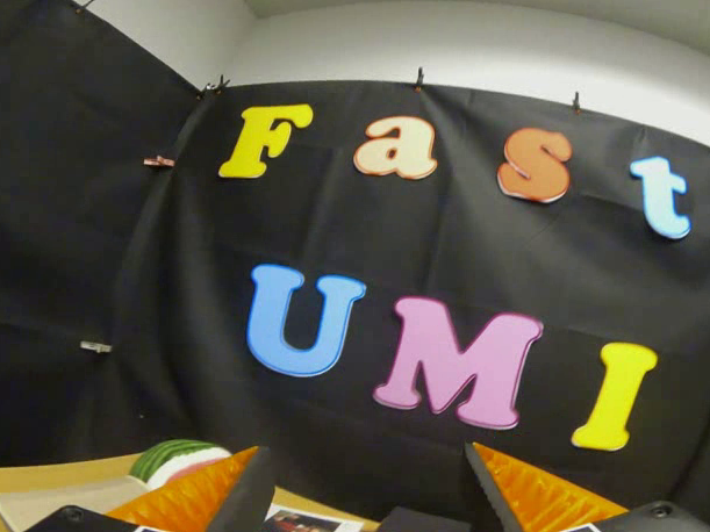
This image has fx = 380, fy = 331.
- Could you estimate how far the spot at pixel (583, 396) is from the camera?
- 688 millimetres
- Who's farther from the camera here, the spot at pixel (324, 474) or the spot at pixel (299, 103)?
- the spot at pixel (299, 103)
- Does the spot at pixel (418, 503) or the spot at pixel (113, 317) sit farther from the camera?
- the spot at pixel (113, 317)
